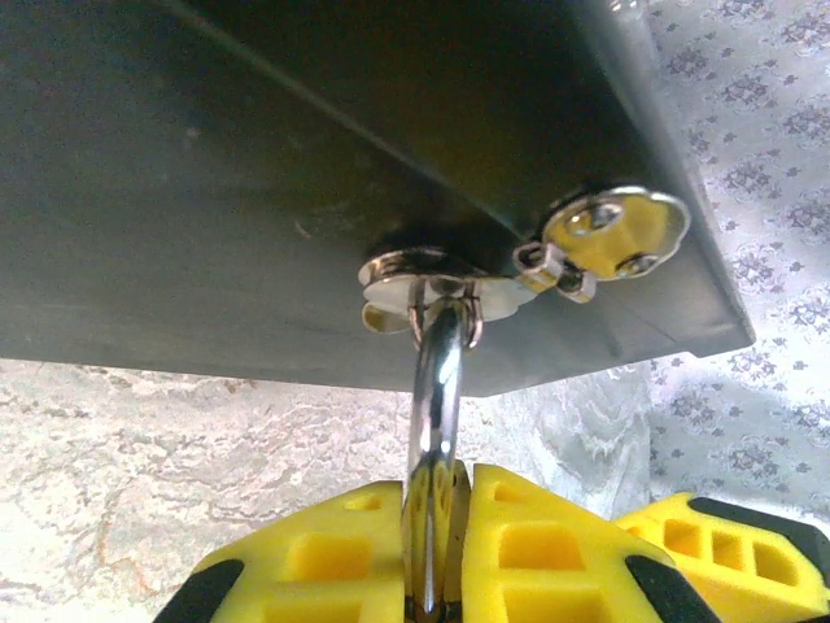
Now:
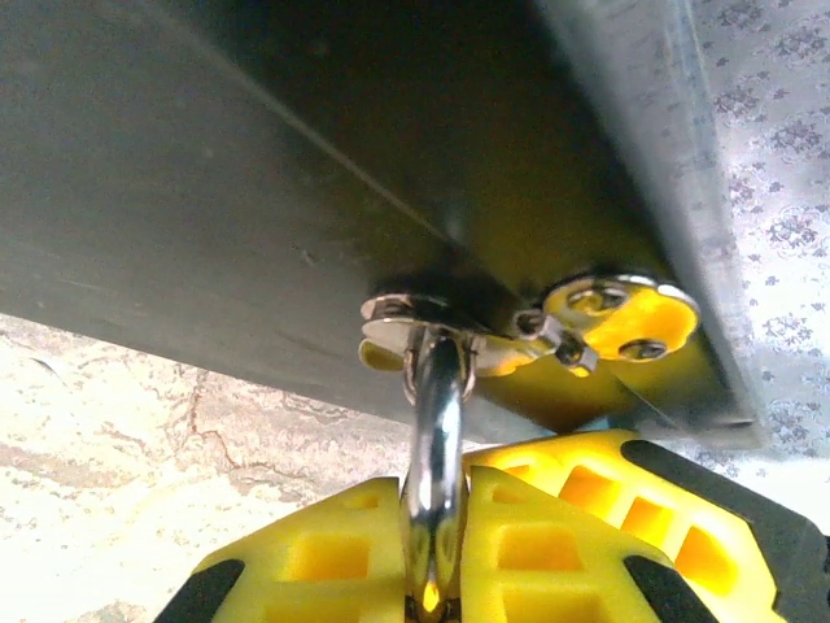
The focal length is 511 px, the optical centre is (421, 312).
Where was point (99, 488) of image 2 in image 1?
out of view
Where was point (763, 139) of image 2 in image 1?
[716, 180]
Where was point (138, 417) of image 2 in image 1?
[32, 559]
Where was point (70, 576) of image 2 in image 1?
out of view
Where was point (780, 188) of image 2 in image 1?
[735, 227]
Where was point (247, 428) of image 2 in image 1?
[166, 549]
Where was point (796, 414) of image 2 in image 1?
[766, 449]
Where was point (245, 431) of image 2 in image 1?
[165, 552]
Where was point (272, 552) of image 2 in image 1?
on the gripper
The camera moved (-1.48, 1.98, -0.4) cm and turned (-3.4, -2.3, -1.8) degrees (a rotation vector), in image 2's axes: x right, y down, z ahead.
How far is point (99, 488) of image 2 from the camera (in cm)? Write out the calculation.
In image 1: out of view, so can't triangulate
Depth: about 11.5 cm
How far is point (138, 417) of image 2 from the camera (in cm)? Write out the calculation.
In image 1: (32, 559)
Lens distortion: small
Without the rotation = (32, 559) rotated by (3.4, 2.3, 1.8) degrees = (66, 505)
Parallax in y = 505 - 417 = 88 px
Pixels from centre = 505 - 312 = 193 px
Depth = (focal length * move down - pixels from centre * move ahead) / parallax = (511 * 1.98 - 193 * (-0.4)) / 88 = (1011.78 - (-77.2)) / 88 = 1088.98 / 88 = 12.4 cm
